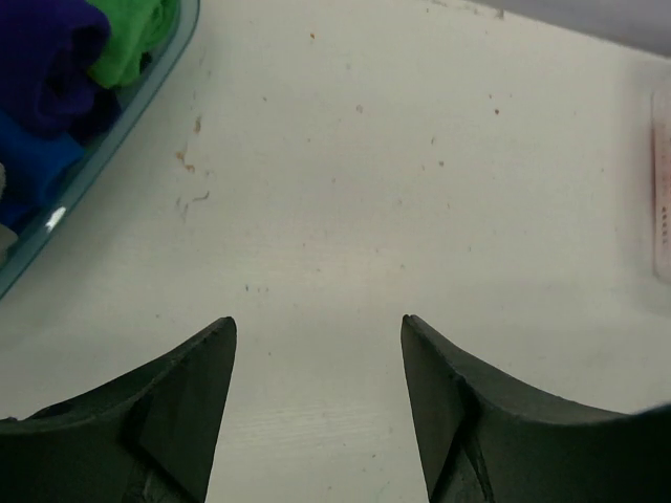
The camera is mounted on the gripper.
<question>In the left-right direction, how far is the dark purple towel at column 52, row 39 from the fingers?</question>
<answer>The left/right gap between the gripper fingers and the dark purple towel at column 52, row 39 measures 14.3cm to the left.</answer>
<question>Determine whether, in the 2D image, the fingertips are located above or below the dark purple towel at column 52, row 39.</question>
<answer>The fingertips appear below the dark purple towel at column 52, row 39 in the 2D image.</answer>
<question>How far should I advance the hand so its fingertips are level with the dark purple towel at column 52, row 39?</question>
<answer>The fingertips would draw level with the dark purple towel at column 52, row 39 after a forward move of 14.6cm.</answer>
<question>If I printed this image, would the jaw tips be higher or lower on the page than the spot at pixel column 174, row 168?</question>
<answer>In the image, the jaw tips appear lower than the spot at pixel column 174, row 168.</answer>
